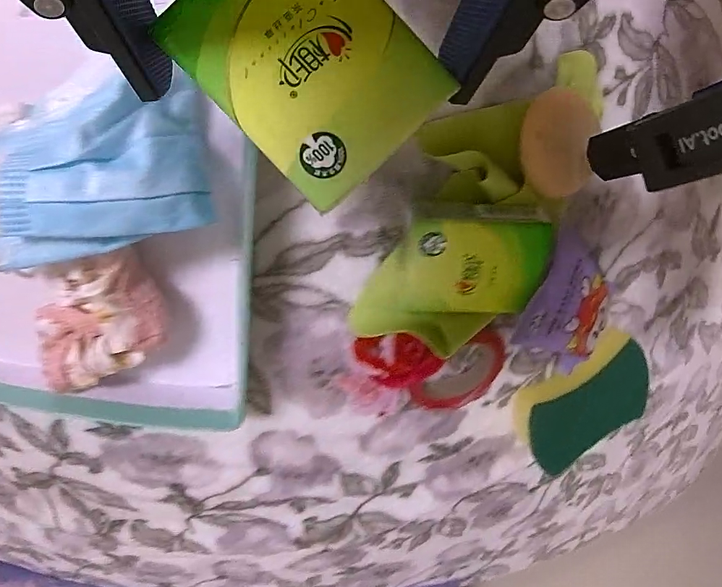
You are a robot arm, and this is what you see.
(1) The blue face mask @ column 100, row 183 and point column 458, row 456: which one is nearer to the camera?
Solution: Closer: the blue face mask @ column 100, row 183
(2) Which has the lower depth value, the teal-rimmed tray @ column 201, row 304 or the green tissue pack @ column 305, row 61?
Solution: The green tissue pack is closest.
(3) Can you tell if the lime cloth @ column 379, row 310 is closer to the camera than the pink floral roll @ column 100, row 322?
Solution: Nope
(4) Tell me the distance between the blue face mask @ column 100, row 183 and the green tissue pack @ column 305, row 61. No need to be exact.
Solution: Around 8 centimeters.
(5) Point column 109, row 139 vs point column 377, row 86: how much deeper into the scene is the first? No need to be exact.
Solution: Looks like 3 centimeters.
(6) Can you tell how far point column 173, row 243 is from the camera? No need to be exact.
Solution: It's roughly 18 centimeters from the lens.
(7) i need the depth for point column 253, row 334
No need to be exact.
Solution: I'd say 21 centimeters.
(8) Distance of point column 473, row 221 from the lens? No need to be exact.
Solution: It's roughly 18 centimeters from the lens.
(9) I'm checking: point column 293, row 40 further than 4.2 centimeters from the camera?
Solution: Yep
